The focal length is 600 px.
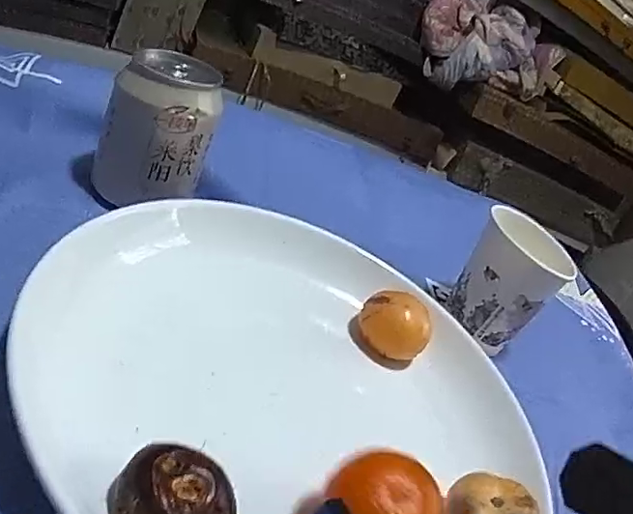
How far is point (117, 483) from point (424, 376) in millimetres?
201

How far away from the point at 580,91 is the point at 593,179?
0.27 meters

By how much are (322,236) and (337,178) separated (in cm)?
16.6

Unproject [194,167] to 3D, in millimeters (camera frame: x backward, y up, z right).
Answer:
(-340, 53, -69)

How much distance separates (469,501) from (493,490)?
1.3 cm

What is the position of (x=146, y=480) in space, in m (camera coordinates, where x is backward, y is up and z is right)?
(-0.169, -0.069, -0.051)

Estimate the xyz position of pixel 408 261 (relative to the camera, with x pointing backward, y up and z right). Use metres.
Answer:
(-0.454, -0.002, 0.071)

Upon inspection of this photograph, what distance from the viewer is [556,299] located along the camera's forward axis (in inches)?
21.61

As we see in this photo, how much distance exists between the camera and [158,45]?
48.71 inches

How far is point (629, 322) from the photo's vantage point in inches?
63.17

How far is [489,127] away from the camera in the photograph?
1.37m

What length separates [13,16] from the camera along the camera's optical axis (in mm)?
1101

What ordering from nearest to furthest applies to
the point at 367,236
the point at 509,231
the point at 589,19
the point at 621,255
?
the point at 509,231 → the point at 367,236 → the point at 589,19 → the point at 621,255

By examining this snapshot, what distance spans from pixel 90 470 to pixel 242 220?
0.574 feet

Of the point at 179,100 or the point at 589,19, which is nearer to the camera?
the point at 179,100

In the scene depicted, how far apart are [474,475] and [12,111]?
36.7 centimetres

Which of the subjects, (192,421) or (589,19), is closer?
(192,421)

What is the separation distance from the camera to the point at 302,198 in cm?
44.6

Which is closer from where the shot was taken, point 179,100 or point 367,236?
point 179,100

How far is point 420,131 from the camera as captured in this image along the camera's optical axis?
1426 mm

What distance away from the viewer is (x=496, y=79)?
1.30 meters

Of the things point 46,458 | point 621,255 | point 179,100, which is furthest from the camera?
point 621,255

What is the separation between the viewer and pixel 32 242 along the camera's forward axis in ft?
0.92
